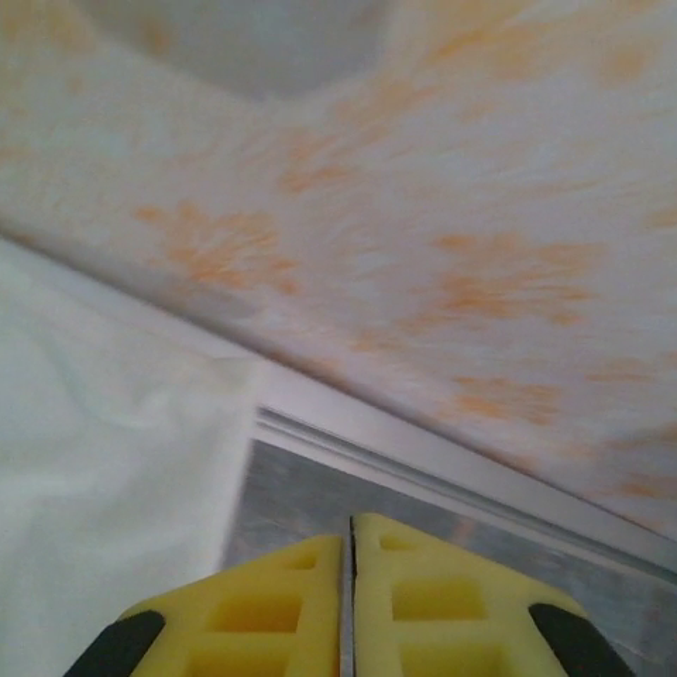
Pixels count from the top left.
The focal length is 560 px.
Quick sanity check: is the metal frame rail at pixel (488, 473) closer than 46 centimeters to the end effector tips? Write 1 for yes and 0 for no.
1

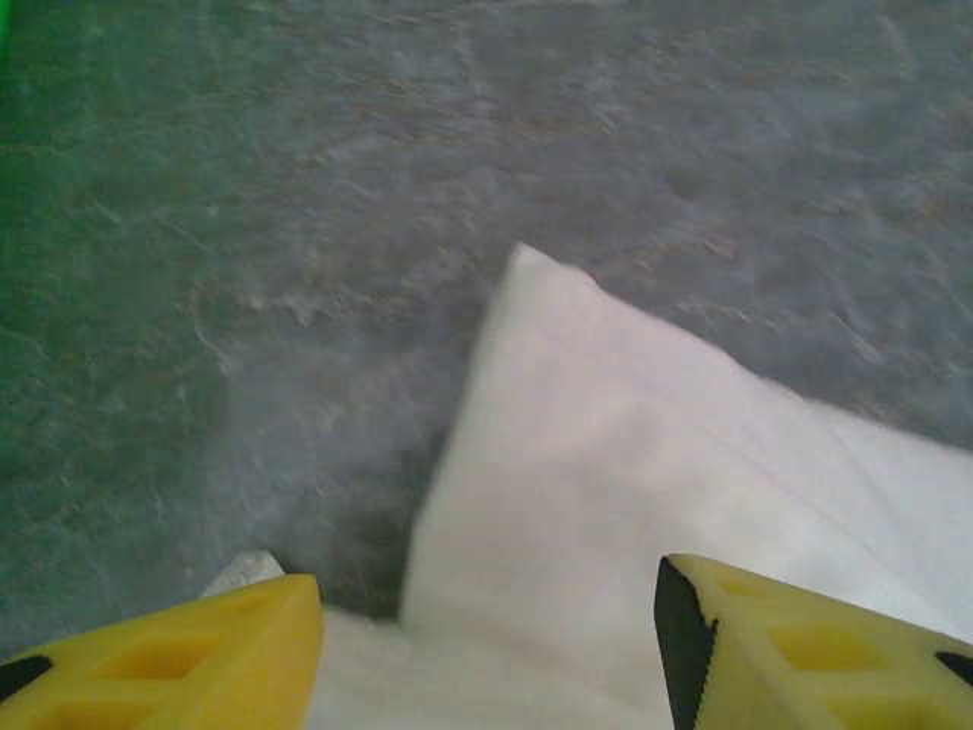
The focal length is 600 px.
Quick sanity check: is the cream shirt at pixel (639, 457) closer than 3 centimeters to the end effector tips? Write 1 for yes and 0 for no.
0

